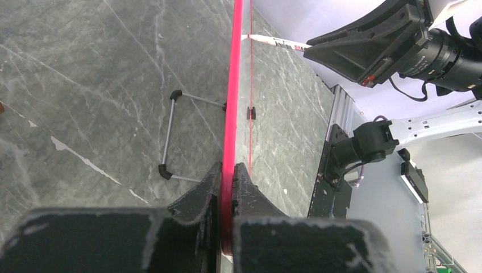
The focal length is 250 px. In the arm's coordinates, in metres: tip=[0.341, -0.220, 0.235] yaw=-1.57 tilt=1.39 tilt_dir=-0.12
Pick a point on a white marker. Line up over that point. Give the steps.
White marker: pixel (277, 42)
Going straight down, the gripper lands at: (134, 216)
Offset right in the picture ≈ 0.094 m
Offset up in the picture ≈ 0.208 m
Picture right, in the arm's axes = (cos(yaw), sin(yaw)) = (cos(-1.57), sin(-1.57)) = (0.001, -1.000)
Picture up, in the arm's axes = (-sin(yaw), cos(yaw)) = (1.000, 0.001)
Move = offset right · picture right + offset up · picture up = 0.094 · (0.001, -1.000) + 0.208 · (1.000, 0.001) = (0.208, -0.094) m
Goal = tip + move = (0.341, -0.220) + (0.208, -0.094) = (0.549, -0.314) m
Length of the move = √(0.208² + (-0.094)²) = 0.228 m
Lined up already (within 0.02 m)? 0.228 ≥ 0.02, so no
